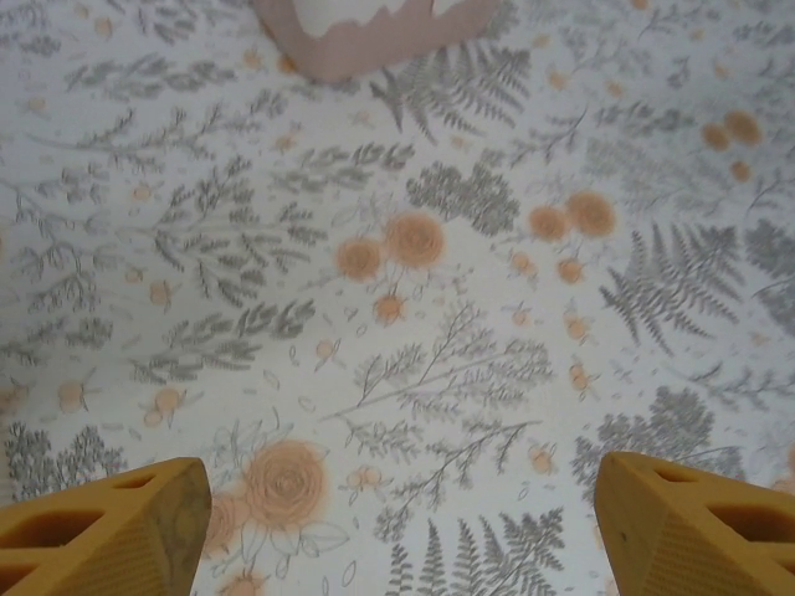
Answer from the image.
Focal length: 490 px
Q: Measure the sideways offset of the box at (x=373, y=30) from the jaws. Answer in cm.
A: 1.8 cm to the left.
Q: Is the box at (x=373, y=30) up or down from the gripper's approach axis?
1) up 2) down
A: 1
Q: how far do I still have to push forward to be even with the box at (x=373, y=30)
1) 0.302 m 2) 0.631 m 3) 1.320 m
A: 1
